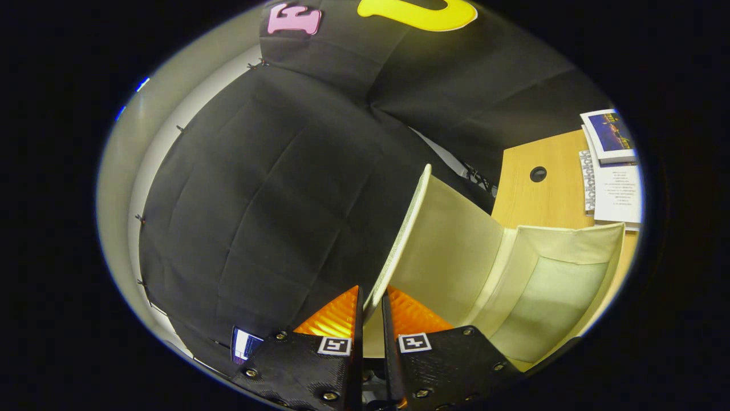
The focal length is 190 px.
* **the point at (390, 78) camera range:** 21.5 inches.
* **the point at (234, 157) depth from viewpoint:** 25.1 inches.
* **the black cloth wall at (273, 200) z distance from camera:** 26.9 inches.
